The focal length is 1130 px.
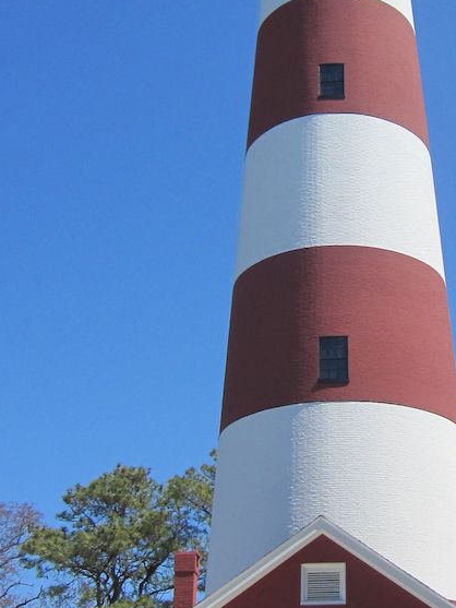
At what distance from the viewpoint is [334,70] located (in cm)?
2059

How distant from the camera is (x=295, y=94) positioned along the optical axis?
20.6 metres

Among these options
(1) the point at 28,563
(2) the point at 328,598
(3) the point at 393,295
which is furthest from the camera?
(1) the point at 28,563

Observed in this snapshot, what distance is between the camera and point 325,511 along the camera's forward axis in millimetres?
17399

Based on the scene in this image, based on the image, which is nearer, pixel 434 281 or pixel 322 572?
pixel 322 572

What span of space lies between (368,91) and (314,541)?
28.1ft

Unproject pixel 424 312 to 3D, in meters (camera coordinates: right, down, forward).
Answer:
(3.37, 0.15, 19.22)

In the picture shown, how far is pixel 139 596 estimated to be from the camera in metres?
30.3

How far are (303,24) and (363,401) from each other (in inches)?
299

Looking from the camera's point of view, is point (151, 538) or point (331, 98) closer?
point (331, 98)

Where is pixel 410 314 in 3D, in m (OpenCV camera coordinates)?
(3.08, 0.18, 18.93)

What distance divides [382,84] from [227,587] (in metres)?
9.67

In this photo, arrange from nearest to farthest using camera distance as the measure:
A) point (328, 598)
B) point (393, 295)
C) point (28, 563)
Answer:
1. point (328, 598)
2. point (393, 295)
3. point (28, 563)

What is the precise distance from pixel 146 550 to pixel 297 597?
50.2ft

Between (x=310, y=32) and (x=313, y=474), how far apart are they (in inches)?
333

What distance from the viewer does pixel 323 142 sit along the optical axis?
785 inches

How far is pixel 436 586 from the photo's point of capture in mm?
17261

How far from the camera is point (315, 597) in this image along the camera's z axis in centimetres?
1588

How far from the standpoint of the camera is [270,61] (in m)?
21.6

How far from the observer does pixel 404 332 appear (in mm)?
18675

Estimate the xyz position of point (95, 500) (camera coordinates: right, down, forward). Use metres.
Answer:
(-3.51, 5.25, 31.16)

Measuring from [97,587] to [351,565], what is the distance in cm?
1568

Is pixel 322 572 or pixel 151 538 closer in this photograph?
pixel 322 572
